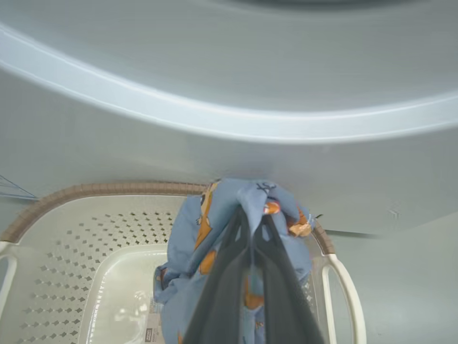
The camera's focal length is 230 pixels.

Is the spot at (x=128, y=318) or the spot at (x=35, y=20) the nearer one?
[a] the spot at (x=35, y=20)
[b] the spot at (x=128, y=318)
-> a
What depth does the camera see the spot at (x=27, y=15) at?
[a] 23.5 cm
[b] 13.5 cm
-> b
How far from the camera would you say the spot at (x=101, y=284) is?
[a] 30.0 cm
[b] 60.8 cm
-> a
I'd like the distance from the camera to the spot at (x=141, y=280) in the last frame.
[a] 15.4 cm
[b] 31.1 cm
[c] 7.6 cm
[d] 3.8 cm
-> b
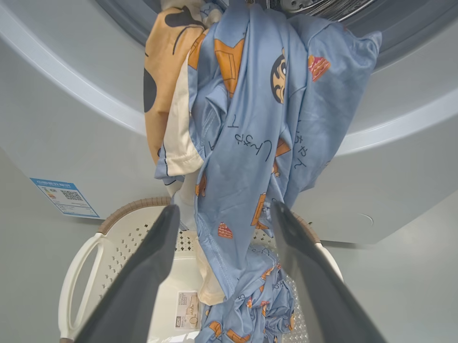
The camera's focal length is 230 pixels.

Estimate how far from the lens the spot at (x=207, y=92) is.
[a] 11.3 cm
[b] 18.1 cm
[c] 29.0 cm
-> b
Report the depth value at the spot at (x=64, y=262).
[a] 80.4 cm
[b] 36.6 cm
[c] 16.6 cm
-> b
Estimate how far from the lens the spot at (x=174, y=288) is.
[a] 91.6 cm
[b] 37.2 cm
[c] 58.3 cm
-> b
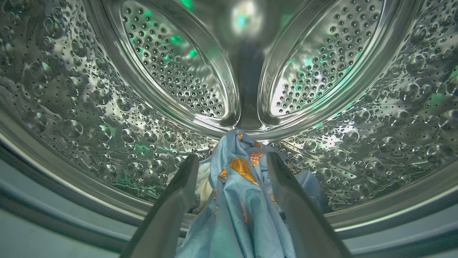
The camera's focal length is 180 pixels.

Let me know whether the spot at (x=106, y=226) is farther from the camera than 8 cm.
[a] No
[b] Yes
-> b
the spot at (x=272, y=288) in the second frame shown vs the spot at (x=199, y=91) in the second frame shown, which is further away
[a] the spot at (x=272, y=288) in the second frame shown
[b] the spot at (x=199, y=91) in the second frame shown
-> a
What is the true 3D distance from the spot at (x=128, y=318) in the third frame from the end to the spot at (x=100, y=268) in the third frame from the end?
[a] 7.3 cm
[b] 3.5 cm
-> a
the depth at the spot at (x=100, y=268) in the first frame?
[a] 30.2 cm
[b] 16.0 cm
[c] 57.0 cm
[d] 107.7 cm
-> a
